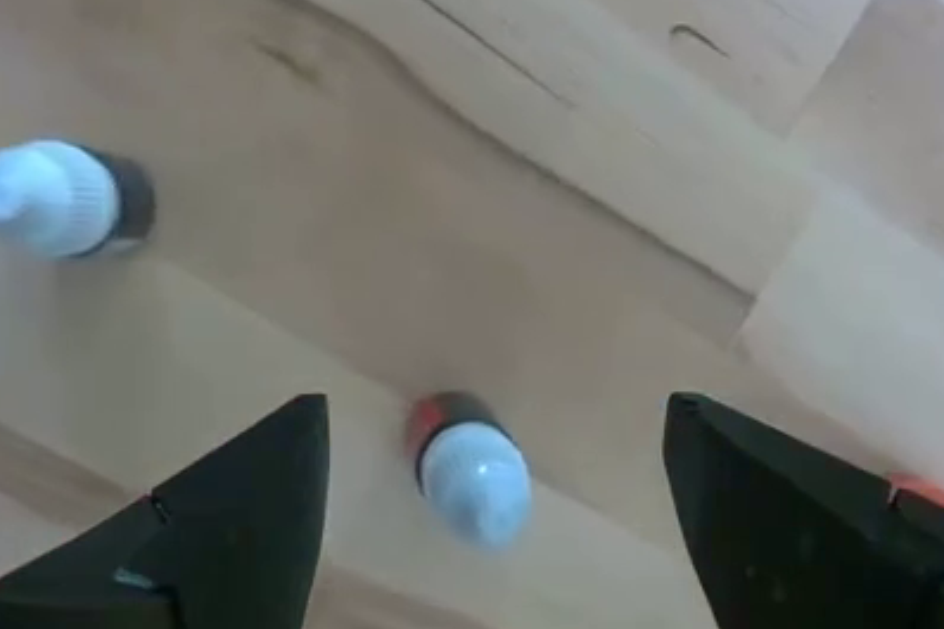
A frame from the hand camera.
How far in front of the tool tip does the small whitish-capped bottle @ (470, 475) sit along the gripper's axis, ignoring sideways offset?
roughly 1.0 centimeters
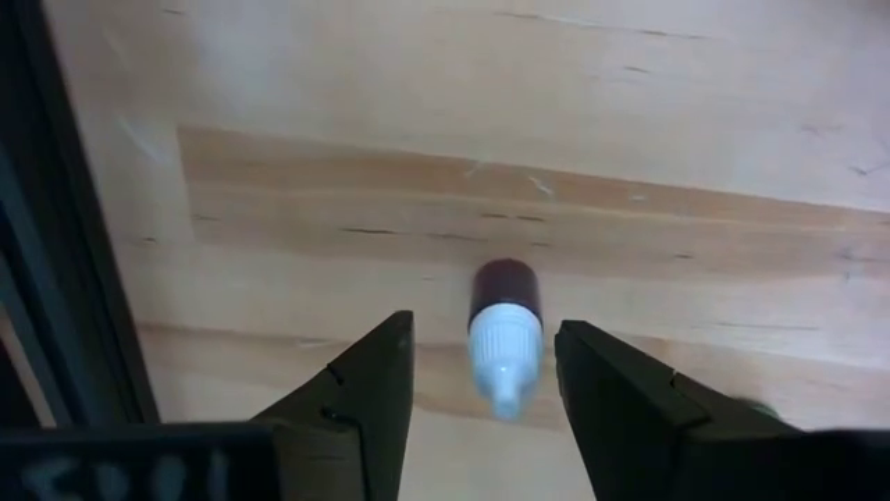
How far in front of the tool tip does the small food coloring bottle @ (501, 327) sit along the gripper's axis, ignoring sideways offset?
roughly 0.6 centimeters
